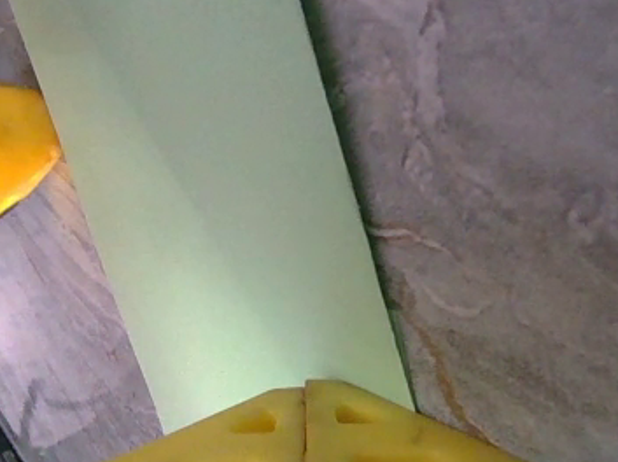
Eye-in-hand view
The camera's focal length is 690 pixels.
- the spot at pixel [387, 72] depth value (cm): 7
- depth reading for the spot at pixel [221, 256] (cm): 11
- the spot at pixel [184, 62] vs the spot at pixel [438, 153] farther: spot at pixel [184, 62]
- 3D dist the spot at pixel [170, 357] to the spot at pixel [438, 153] (cm): 9
- depth at the spot at pixel [170, 357] (cm): 14
